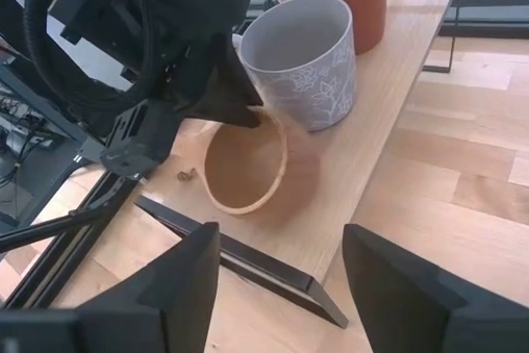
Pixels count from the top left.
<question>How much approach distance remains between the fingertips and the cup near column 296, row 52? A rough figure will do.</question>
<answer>Approx. 28cm.</answer>
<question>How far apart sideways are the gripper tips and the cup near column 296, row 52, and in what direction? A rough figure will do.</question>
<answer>For the cup near column 296, row 52: 3cm to the right.</answer>
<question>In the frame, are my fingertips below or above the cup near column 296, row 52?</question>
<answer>The fingertips appear below the cup near column 296, row 52 in the frame.</answer>
